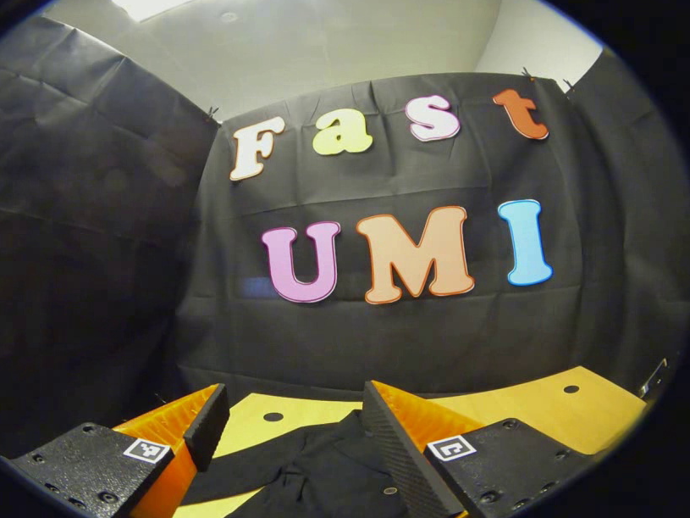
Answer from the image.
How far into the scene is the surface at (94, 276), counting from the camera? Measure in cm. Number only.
47.7
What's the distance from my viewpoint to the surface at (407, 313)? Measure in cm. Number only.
76.7
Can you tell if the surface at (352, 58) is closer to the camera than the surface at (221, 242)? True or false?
false
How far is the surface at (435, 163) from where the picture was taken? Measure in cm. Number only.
77.6
